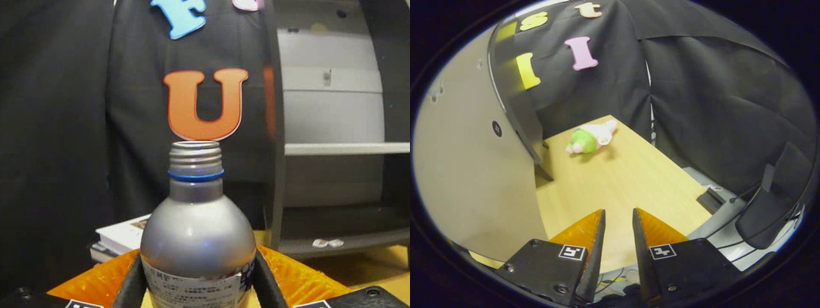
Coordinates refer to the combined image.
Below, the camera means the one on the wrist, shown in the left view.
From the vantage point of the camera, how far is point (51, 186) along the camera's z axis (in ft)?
2.347

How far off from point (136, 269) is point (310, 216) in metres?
0.517

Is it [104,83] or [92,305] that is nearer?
[92,305]

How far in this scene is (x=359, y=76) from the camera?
568mm

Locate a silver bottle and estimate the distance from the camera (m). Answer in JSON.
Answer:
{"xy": [197, 254], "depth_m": 0.092}

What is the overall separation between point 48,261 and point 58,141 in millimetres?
516

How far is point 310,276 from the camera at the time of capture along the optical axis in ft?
0.323

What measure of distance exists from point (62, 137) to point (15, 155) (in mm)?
187

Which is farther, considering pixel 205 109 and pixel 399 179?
pixel 205 109

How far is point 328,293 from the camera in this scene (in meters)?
0.080

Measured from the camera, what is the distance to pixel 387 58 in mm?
487

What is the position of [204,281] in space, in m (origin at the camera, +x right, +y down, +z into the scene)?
(0.000, 0.061, 0.090)

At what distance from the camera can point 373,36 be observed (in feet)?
1.752

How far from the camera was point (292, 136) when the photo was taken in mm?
628

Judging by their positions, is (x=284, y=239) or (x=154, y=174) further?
(x=154, y=174)

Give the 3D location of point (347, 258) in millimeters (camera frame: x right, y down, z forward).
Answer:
(376, 318, 506)

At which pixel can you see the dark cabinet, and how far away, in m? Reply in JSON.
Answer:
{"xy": [357, 95], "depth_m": 0.576}

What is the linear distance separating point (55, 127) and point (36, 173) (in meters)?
0.191

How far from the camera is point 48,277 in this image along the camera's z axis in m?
0.678
